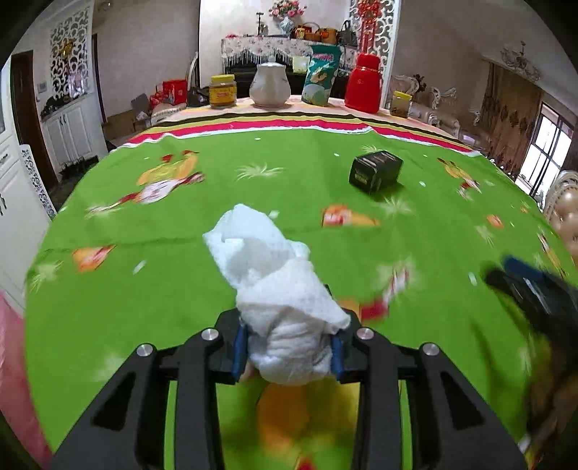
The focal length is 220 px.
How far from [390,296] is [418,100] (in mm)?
4070

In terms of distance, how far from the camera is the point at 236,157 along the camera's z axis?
1.075 feet

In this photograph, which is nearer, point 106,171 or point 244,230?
point 244,230

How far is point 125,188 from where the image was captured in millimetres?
258

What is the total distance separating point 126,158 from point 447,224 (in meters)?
0.550

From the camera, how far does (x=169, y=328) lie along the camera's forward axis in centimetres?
13.6

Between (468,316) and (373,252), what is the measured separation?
12.1cm

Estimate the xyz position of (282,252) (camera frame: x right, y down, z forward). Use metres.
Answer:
(-0.002, 0.006, 0.090)

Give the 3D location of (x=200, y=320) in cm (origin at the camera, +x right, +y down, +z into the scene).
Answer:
(-6.3, 6.0, 14.5)

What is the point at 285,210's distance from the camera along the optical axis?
238 millimetres

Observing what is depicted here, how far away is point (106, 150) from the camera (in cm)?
213.0

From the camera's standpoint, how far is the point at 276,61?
176.6cm

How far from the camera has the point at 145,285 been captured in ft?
0.519

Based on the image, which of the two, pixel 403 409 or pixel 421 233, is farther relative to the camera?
pixel 421 233

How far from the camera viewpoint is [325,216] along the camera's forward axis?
233 mm

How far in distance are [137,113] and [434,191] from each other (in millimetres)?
4064

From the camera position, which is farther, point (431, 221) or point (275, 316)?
point (431, 221)

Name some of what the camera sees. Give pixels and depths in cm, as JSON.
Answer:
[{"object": "small black box", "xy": [376, 171], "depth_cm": 25.6}, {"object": "green snack bag", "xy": [320, 81], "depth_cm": 60.8}, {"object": "yellow jar", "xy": [223, 91], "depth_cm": 55.3}, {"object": "crumpled white tissue", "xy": [278, 297], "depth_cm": 7.6}, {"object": "white pot", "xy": [270, 85], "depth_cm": 53.0}, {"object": "red thermos", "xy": [363, 89], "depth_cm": 63.1}]
